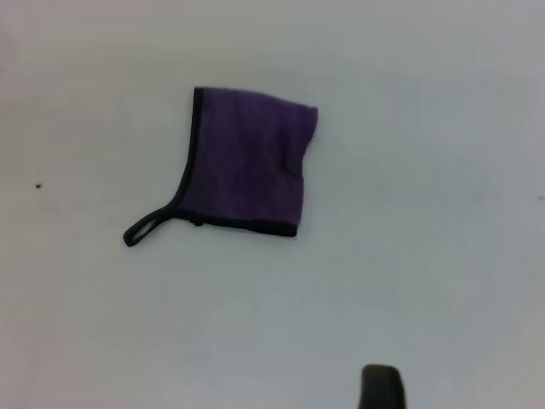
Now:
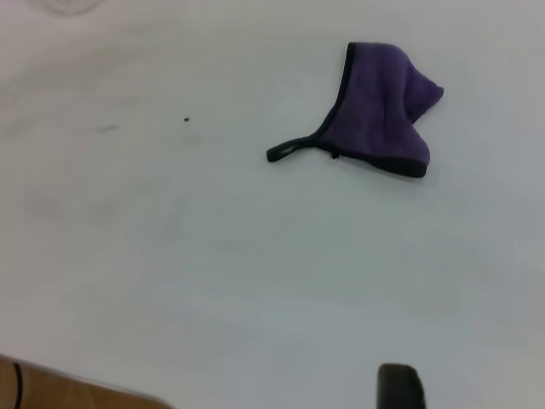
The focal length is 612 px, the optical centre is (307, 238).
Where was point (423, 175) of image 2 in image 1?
[295, 233]
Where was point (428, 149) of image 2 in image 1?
[296, 199]
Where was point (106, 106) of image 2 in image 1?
out of view
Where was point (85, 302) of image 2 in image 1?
out of view
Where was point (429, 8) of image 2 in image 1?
[276, 36]
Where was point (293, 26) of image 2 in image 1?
[131, 77]
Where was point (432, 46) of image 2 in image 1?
[285, 80]
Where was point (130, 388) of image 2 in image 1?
out of view
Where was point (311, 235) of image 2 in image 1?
[186, 319]
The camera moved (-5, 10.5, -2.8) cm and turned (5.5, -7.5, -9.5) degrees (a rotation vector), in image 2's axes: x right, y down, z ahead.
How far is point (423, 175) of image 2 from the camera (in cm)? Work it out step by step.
Match in image 1: (295, 233)
Lens distortion: small
Without the rotation = (295, 233) rotated by (-5.5, 7.5, 9.5) degrees = (371, 297)
Disparity in y = 297 - 175 = 122 px
Pixels from centre = 297 - 238 = 59 px
Depth = (focal length · move down - pixels from centre · move ahead) / disparity = (612 · 10.5 - 59 · (-2.8)) / 122 = (6426 - (-165.2)) / 122 = 6591.2 / 122 = 54.0 cm
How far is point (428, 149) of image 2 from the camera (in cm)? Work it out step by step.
Match in image 1: (296, 199)
Lens distortion: small
Without the rotation = (296, 199) rotated by (-5.5, 7.5, 9.5) degrees = (378, 263)
Disparity in y = 263 - 149 = 114 px
Pixels from centre = 263 - 238 = 25 px
Depth = (focal length · move down - pixels from centre · move ahead) / disparity = (612 · 10.5 - 25 · (-2.8)) / 114 = (6426 - (-70)) / 114 = 6496 / 114 = 57.0 cm
